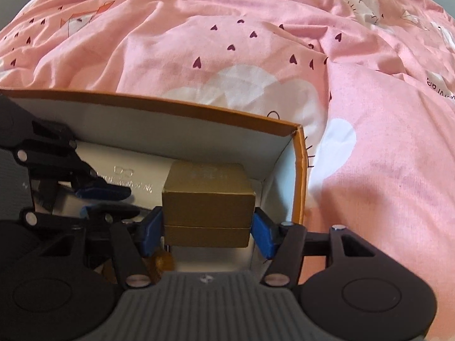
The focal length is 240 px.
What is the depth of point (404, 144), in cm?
15.0
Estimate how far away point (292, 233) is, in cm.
8.5
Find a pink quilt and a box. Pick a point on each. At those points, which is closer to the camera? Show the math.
Pink quilt: pixel (293, 33), depth: about 29.1 cm
Box: pixel (209, 200), depth: about 12.1 cm
Depths: 12.1 < 29.1
Closer to the camera: box
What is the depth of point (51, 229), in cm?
9.8
